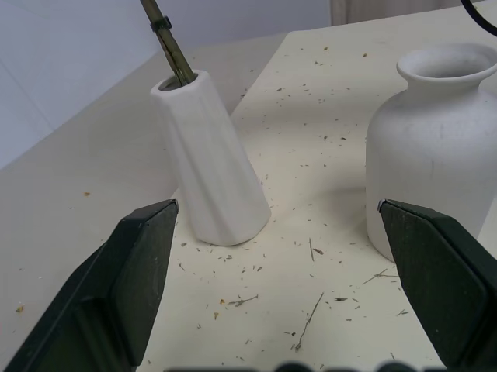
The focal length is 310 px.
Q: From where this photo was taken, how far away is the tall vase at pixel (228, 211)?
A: approx. 22.4 centimetres
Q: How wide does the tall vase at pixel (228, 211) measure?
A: approx. 5.1 centimetres
